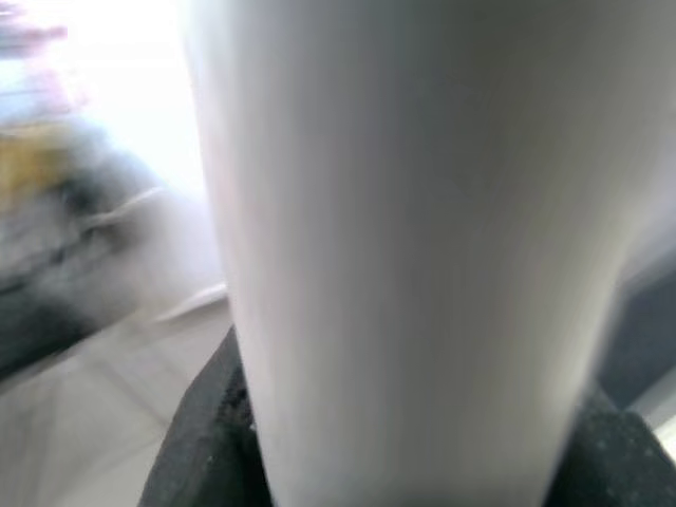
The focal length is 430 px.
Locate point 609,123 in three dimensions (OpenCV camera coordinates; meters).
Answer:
(0.033, -0.016, 0.053)

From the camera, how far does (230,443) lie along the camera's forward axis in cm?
6.7

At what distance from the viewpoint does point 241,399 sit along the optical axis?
7.1 cm

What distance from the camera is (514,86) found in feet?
0.15

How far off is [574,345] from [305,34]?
5.7 cm

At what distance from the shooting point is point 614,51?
51mm

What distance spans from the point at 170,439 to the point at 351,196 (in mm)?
47

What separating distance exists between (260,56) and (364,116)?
0.01 meters

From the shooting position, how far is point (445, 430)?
65 mm

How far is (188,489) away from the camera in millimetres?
61

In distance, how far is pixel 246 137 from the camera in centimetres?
5.8

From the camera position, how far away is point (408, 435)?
2.58 inches

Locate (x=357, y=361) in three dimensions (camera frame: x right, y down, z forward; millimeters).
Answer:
(2, 15, 60)

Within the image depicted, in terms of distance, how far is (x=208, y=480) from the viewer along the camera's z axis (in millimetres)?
63

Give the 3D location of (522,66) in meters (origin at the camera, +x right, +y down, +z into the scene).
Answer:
(0.020, -0.020, 0.046)

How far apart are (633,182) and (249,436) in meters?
0.07

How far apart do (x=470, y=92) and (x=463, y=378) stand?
0.04 meters

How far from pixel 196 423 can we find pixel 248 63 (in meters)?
0.05
